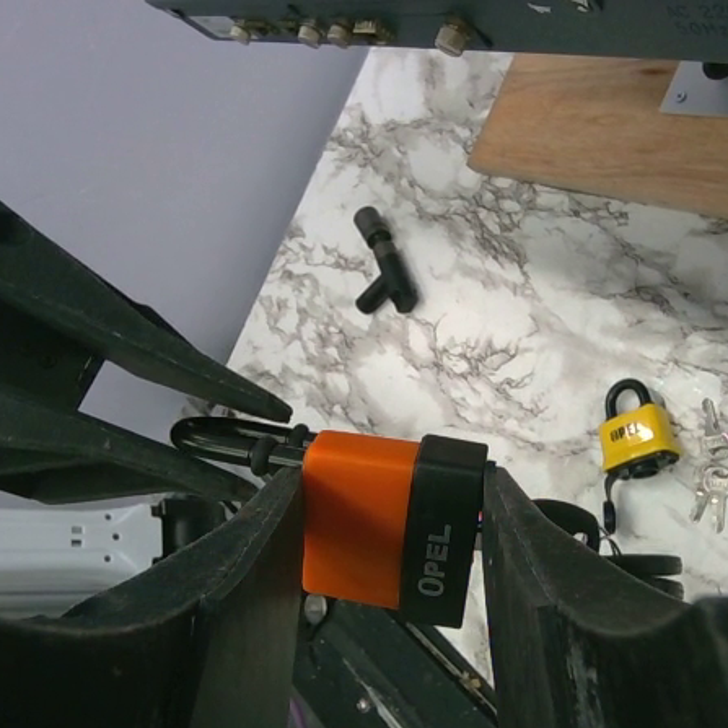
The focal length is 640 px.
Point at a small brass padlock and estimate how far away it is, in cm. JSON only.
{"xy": [639, 447], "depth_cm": 40.8}
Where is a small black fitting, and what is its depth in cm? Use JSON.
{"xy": [393, 285], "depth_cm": 60.5}
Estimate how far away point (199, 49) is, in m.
0.689
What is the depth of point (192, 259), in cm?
77.9
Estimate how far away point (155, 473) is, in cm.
16.1
